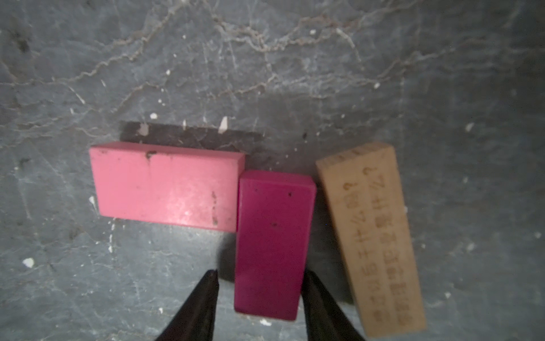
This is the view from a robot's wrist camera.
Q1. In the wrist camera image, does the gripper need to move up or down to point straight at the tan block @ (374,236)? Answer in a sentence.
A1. To point straight at the tan block @ (374,236), the robot's hand shifts in its camera picture up.

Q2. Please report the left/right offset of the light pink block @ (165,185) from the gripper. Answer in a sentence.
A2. The horizontal offset in the image from the tool tip to the light pink block @ (165,185) is 1.5 inches to the left.

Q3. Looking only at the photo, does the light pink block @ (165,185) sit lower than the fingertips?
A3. No.

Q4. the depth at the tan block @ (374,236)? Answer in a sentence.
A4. Looking through the camera, the tan block @ (374,236) is about 2.8 inches away.

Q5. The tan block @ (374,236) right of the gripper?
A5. Yes

